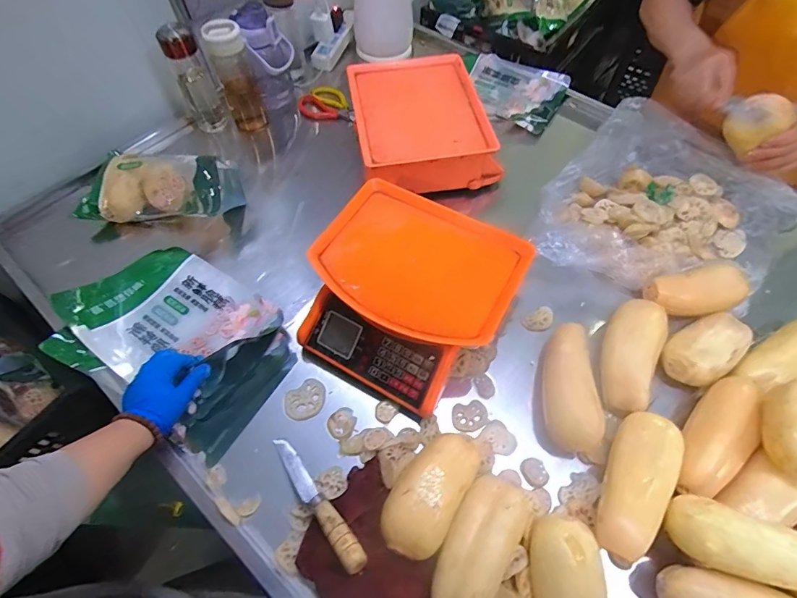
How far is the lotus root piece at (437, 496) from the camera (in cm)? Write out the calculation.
Edges: (461, 434), (398, 553)
True span parallel to the image plane ≈ 17.1 cm
Apparent span = √((461 − 398)² + (553 − 434)²) = 135 px
Focal length ≈ 410 px
Distance = focal length × true span ÷ apparent span = 410 × 17.1 ÷ 135 = 51.9 cm
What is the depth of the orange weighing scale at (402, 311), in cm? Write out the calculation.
Edges: (311, 245), (496, 336)
True span parallel to the image plane ≈ 31.9 cm
Apparent span = √((496 − 311)² + (336 − 245)²) = 206 px
Distance = focal length × true span ÷ apparent span = 410 × 31.9 ÷ 206 = 63.5 cm
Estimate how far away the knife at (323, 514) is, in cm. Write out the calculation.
Edges: (277, 439), (362, 570)
True span parallel to the image plane ≈ 19.9 cm
Apparent span = √((362 − 277)² + (570 − 439)²) = 156 px
Distance = focal length × true span ÷ apparent span = 410 × 19.9 ÷ 156 = 52.3 cm
